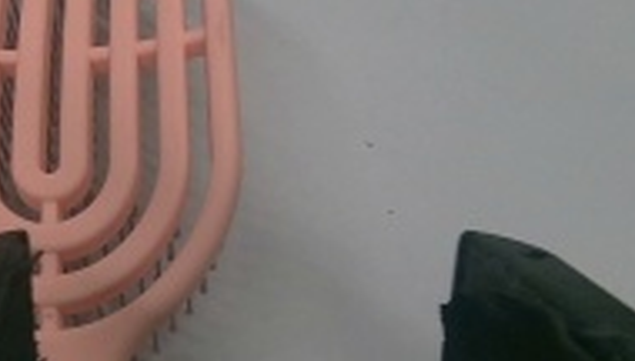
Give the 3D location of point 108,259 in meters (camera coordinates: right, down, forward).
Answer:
(-0.038, 0.014, 0.127)

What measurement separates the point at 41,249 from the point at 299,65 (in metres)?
0.102

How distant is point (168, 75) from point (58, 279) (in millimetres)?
45

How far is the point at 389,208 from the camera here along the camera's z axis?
19.1cm

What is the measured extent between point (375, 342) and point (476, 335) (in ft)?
0.270

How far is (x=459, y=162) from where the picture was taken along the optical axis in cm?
20.5

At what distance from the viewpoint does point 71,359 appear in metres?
0.121

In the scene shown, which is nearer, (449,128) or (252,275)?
(252,275)

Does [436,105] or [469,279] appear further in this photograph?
[436,105]

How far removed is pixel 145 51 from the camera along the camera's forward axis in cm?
14.3

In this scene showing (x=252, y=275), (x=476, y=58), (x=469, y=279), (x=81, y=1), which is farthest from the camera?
(x=476, y=58)

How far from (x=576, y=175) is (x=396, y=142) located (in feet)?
0.169

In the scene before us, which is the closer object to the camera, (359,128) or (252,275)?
(252,275)

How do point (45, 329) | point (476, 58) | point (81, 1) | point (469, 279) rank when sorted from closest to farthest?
point (469, 279) < point (45, 329) < point (81, 1) < point (476, 58)

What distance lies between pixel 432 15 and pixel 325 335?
4.19 inches

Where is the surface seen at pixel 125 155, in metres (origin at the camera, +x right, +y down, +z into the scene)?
(-0.036, -0.005, 0.134)

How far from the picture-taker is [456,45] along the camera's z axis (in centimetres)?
22.4

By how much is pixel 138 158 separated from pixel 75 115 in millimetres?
15

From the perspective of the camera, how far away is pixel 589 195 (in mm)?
212

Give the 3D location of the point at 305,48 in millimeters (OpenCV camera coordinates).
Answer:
(-4, -36, 207)

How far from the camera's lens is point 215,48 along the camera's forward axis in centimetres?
14.8

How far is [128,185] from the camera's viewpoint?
0.431 feet

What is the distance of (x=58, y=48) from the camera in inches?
5.73
